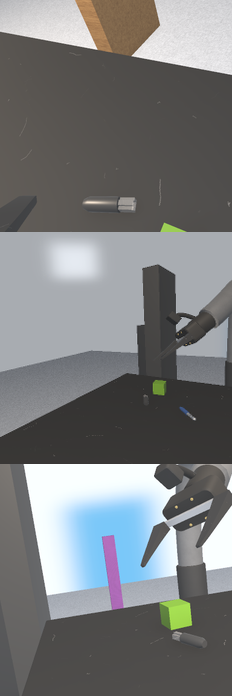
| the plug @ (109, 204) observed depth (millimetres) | 243 |
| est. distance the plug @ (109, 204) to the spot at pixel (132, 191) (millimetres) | 29 |
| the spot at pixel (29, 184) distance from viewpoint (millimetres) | 312 |
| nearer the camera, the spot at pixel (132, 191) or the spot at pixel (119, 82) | spot at pixel (132, 191) |
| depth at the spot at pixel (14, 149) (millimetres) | 362 |
